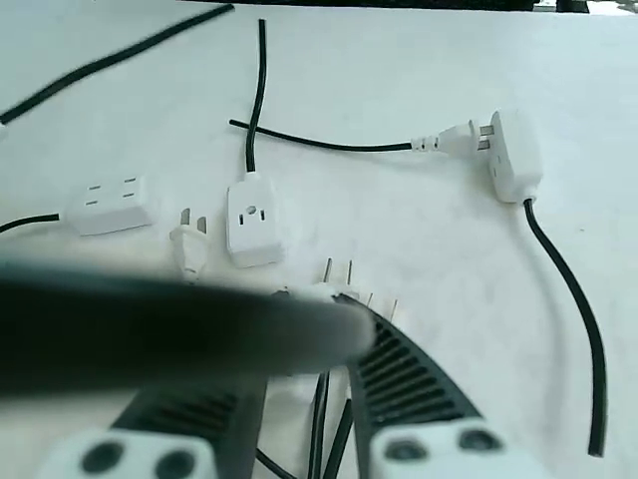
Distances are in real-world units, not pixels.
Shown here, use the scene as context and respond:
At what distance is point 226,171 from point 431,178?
129 millimetres

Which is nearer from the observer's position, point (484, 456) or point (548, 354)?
point (484, 456)

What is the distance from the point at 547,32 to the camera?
34.8 cm

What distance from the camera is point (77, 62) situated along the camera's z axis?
1.211 ft

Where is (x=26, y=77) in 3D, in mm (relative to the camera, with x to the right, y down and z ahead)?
(-245, -131, 363)

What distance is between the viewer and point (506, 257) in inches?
9.44

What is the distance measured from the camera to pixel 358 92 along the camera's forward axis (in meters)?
0.325

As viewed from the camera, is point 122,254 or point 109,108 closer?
point 122,254

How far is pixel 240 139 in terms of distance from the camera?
1.002ft

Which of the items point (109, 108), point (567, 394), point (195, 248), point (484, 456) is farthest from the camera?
point (109, 108)

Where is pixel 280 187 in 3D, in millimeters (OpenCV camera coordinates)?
(-30, -33, 278)

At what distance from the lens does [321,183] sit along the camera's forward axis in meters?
0.278

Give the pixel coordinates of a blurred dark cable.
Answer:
(150, 329)

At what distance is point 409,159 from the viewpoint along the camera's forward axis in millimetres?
284

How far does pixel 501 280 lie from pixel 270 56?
0.812 feet

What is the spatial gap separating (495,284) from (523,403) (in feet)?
0.193

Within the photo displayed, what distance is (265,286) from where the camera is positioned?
24.0cm

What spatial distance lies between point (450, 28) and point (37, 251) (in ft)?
1.095
